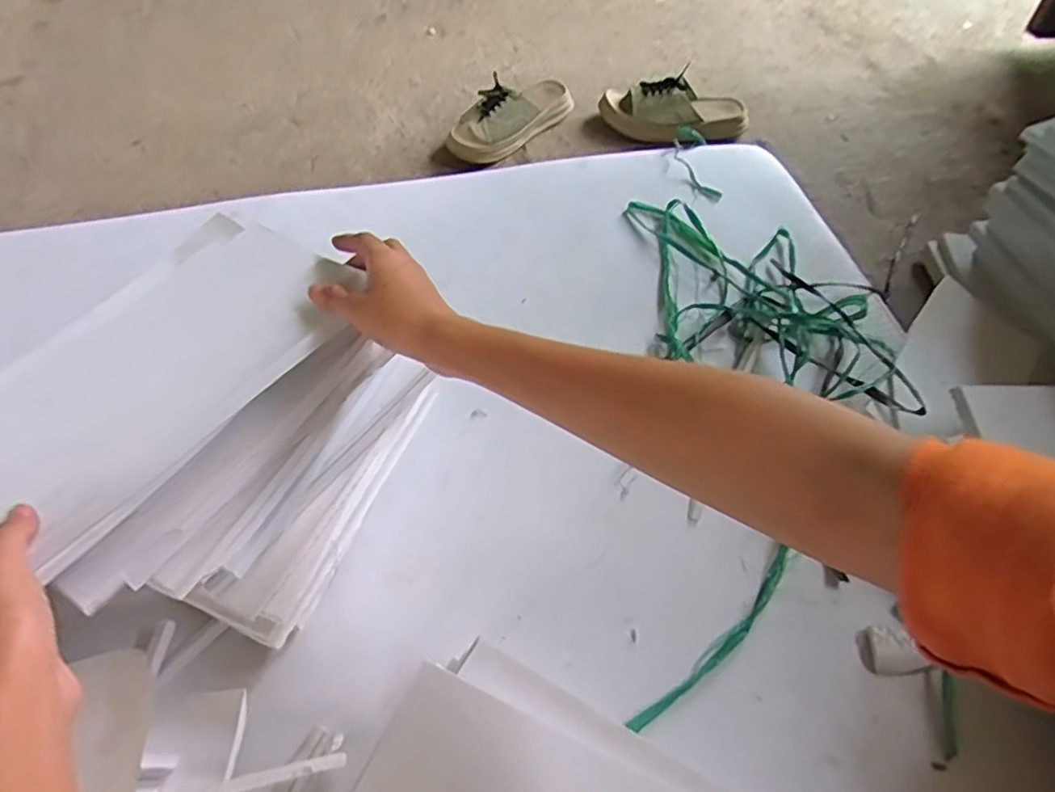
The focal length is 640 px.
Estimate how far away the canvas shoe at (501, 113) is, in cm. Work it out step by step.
Edges: (450, 153), (559, 80)
Physical size across the view ≈ 21.3 cm
Apparent size = √((559 − 450)² + (153 − 80)²) = 131 px
Distance from the camera = focal length × physical size ÷ apparent size = 640 × 21.3 ÷ 131 = 104.1 cm
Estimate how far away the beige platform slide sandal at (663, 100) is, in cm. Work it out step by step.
Edges: (598, 113), (745, 106)
Physical size across the view ≈ 24.1 cm
Apparent size = √((745 − 598)² + (113 − 106)²) = 147 px
Distance from the camera = focal length × physical size ÷ apparent size = 640 × 24.1 ÷ 147 = 104.9 cm
